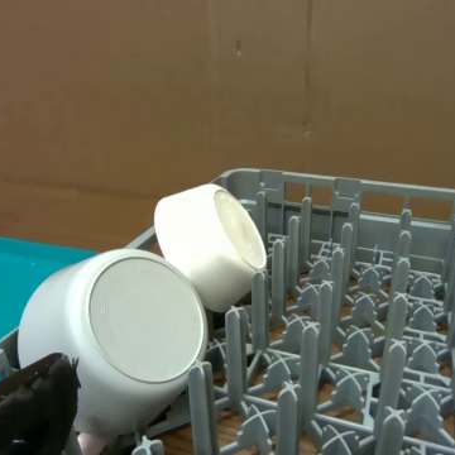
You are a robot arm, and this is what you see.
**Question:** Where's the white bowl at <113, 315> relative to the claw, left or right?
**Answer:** left

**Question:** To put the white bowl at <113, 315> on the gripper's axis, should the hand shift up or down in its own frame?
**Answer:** down

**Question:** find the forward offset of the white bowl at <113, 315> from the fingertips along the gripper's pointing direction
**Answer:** 12.3 cm

